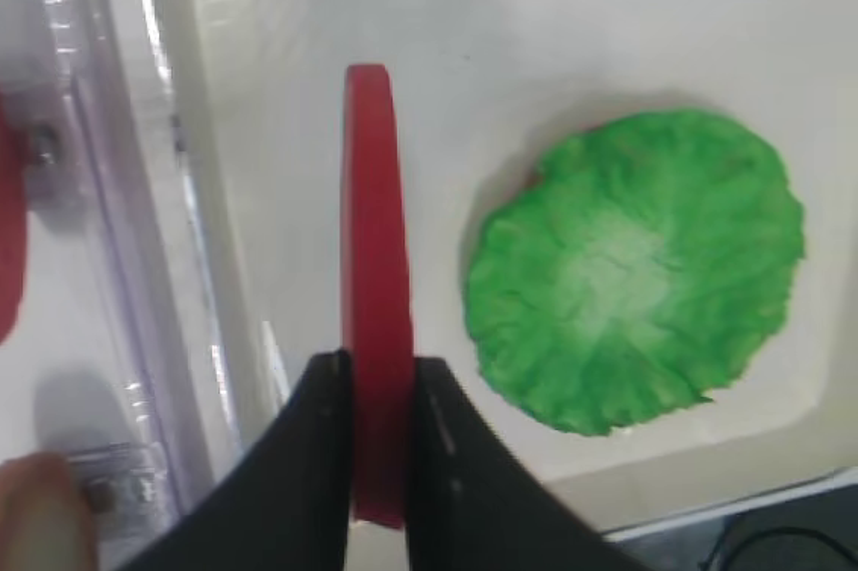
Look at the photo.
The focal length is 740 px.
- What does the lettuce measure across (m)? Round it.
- approximately 0.12 m
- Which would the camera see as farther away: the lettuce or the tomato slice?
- the lettuce
